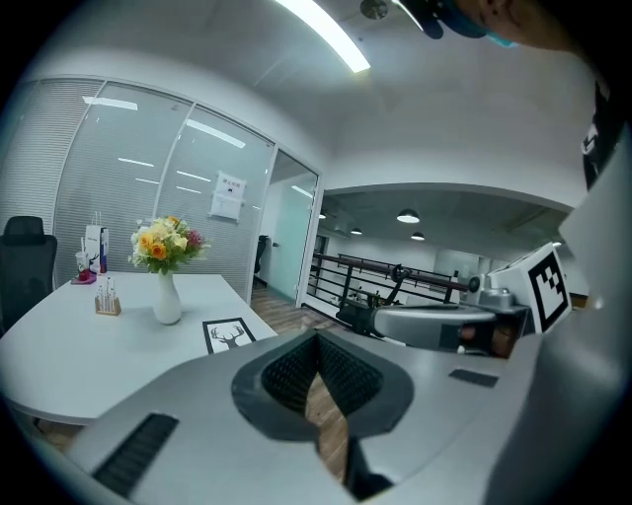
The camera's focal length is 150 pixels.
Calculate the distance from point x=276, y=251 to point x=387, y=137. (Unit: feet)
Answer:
approx. 9.2 ft
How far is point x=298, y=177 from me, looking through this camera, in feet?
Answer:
approx. 8.6 ft
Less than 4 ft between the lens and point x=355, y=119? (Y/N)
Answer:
N
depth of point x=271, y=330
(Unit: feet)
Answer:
approx. 1.7 ft
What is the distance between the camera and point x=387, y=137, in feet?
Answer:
approx. 5.9 ft
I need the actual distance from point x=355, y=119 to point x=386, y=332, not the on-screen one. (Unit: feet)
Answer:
approx. 11.2 ft
